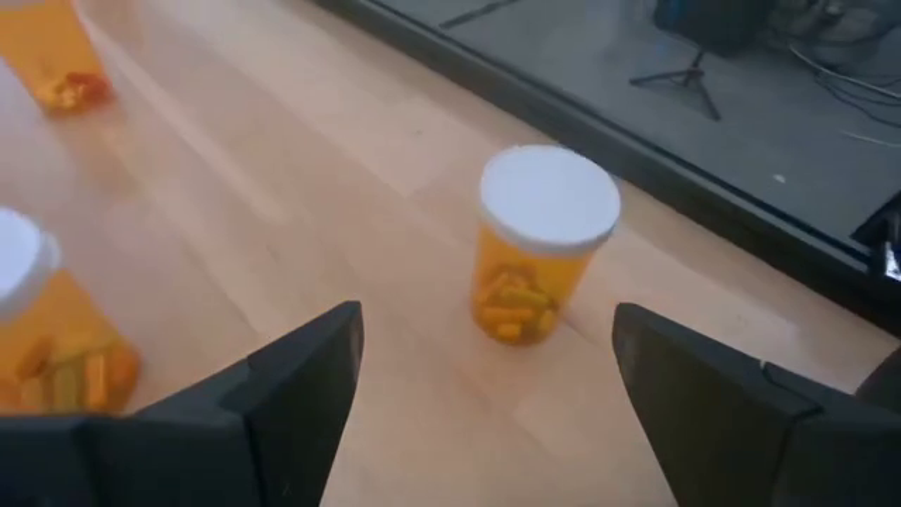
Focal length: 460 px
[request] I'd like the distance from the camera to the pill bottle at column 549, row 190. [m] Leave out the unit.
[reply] 0.142
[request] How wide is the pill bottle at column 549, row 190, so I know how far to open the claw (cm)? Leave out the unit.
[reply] 3.9
